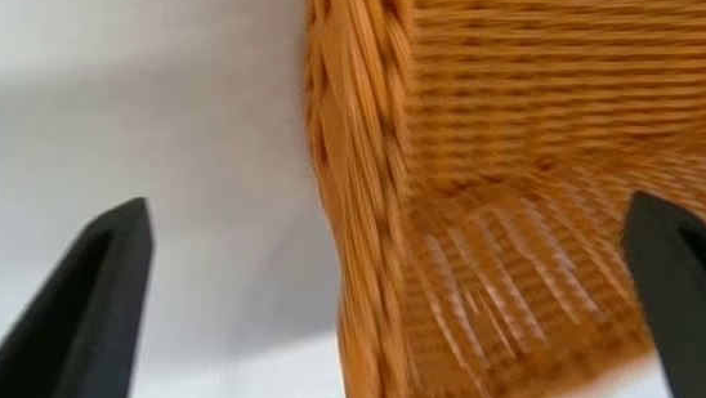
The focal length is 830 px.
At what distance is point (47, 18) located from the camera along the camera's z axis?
0.231 meters

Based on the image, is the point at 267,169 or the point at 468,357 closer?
the point at 468,357

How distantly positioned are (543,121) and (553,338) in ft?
0.305

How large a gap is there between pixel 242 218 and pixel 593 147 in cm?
14.9

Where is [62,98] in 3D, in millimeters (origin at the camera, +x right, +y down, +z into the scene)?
(-84, -29, 241)

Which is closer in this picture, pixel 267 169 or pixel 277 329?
pixel 267 169

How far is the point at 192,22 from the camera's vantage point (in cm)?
25.3

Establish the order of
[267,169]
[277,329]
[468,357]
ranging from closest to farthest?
[468,357]
[267,169]
[277,329]

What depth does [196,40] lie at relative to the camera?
0.841 ft

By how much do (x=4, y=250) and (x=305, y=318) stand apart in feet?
0.391

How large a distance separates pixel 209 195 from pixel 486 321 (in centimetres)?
10.1

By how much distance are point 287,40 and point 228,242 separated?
7.3 cm

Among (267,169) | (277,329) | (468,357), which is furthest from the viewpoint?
(277,329)

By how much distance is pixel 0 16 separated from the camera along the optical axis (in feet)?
0.736

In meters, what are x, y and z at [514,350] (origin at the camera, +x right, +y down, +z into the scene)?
(0.052, 0.049, 0.264)

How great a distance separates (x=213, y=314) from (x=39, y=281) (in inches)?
2.57

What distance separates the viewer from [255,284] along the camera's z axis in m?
0.305

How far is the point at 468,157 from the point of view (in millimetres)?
313

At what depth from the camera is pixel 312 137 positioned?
28.0 centimetres

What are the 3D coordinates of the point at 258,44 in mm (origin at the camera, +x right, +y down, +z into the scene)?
(-30, -48, 267)

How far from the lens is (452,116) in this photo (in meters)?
0.303

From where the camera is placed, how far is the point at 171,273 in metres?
0.285
